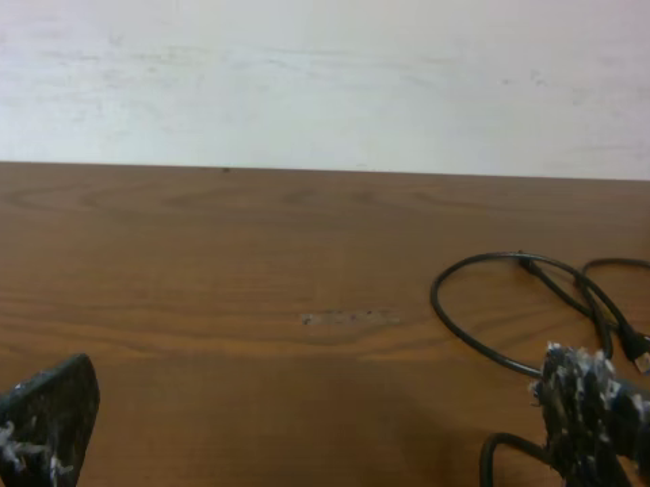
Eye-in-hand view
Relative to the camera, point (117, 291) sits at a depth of thirty-seven centimetres.
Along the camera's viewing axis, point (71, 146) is fifty-seven centimetres out.
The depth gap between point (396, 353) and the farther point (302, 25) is nineteen centimetres.
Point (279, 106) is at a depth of fifty-seven centimetres.
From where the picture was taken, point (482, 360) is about thirty-three centimetres away.
